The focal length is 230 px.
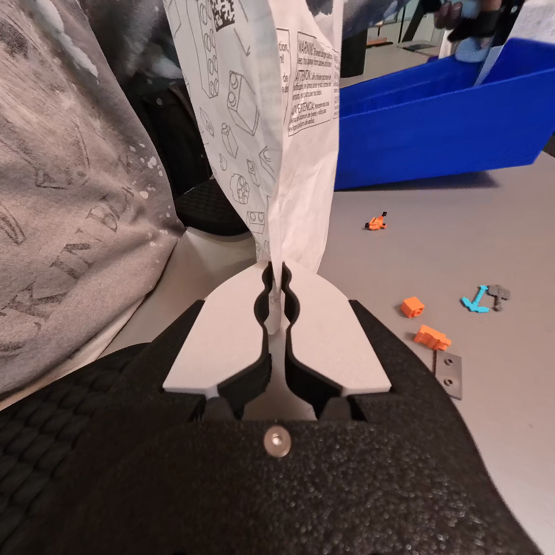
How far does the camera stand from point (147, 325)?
9.48 inches

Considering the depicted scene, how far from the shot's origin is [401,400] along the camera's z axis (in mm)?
61

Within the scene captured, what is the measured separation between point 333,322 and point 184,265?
0.854 ft

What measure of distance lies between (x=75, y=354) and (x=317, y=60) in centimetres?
29.0

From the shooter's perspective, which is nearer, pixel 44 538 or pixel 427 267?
pixel 44 538

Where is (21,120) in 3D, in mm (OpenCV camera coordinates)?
(-182, -112, 166)

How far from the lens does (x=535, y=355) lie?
171 mm

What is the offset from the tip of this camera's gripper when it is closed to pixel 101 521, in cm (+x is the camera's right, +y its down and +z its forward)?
(-3.0, 5.0, -10.5)

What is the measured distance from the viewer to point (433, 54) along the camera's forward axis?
2.946 feet

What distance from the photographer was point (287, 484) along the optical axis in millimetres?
43

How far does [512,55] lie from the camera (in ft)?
1.096

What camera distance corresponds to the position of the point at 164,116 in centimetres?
83.4

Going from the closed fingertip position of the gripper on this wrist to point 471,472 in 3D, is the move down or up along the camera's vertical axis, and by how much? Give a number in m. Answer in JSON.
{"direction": "down", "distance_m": 0.049}

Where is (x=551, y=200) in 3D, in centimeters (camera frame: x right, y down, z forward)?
(34.3, -9.6, 29.1)

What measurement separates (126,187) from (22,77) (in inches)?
3.92

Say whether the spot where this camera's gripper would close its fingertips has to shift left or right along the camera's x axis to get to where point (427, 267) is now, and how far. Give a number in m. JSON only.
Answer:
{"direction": "right", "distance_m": 0.157}

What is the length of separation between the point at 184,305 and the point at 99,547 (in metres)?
0.228

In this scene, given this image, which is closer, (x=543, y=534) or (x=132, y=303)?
(x=543, y=534)

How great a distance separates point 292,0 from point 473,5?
0.454 metres

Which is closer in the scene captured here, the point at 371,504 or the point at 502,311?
the point at 371,504

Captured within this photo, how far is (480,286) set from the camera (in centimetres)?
21.6

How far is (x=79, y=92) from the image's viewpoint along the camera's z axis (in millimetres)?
209

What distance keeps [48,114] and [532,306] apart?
424 millimetres

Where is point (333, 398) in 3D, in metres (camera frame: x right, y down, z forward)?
(0.015, 0.031, 0.060)

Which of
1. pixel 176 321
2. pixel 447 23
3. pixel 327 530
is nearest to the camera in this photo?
pixel 327 530

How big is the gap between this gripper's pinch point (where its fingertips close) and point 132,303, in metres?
0.197

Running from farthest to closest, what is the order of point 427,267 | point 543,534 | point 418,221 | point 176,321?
point 418,221 > point 427,267 > point 543,534 > point 176,321
